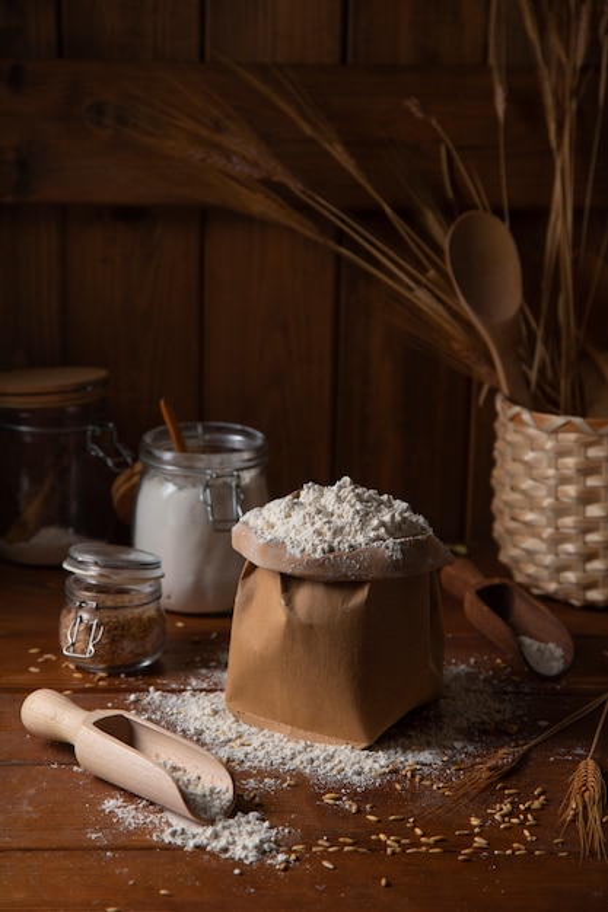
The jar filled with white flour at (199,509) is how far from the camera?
166cm.
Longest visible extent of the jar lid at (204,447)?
11cm.
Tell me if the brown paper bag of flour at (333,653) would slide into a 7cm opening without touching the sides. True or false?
False.
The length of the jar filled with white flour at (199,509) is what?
16cm.
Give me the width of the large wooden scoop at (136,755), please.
5cm.
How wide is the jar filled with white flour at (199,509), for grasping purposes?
10cm.
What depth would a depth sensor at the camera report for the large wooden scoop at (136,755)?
136cm.
